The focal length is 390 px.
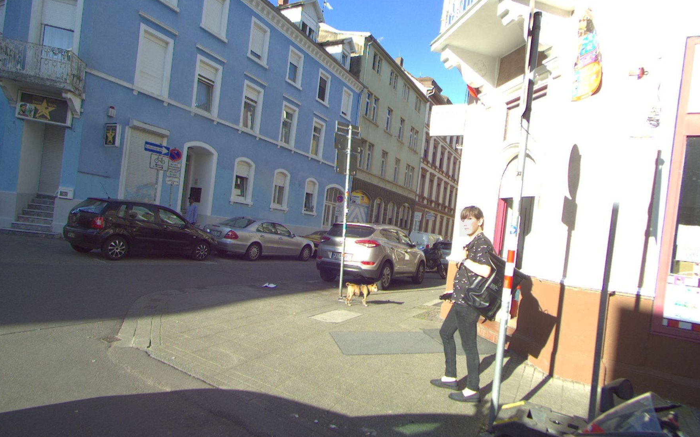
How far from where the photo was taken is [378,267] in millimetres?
9320

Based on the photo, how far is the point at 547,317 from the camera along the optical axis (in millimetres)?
4544

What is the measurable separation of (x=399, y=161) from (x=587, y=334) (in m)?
30.6

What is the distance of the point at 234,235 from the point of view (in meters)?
12.8

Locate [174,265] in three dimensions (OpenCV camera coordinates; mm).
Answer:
(-4577, 1197, 10222)

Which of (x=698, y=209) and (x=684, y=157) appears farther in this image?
(x=698, y=209)

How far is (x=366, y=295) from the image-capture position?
7.34m

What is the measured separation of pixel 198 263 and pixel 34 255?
3636 millimetres

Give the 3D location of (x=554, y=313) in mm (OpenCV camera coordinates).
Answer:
(2387, 1067, 4445)

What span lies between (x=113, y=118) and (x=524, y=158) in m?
12.9

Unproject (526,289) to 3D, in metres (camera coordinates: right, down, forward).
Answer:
(1.38, 0.54, 2.99)

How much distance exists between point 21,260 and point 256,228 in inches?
253

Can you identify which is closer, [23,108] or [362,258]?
[362,258]

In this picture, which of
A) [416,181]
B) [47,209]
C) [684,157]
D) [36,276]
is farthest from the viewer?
[416,181]

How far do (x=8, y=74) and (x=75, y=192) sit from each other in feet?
11.2

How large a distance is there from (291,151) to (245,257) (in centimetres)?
937

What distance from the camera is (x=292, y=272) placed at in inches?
453

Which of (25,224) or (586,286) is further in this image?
(25,224)

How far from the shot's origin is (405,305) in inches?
308

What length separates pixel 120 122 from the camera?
13472 mm

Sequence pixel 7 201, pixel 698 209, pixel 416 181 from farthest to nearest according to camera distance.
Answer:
1. pixel 416 181
2. pixel 7 201
3. pixel 698 209

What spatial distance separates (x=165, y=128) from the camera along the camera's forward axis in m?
14.9

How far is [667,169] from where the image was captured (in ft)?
13.3
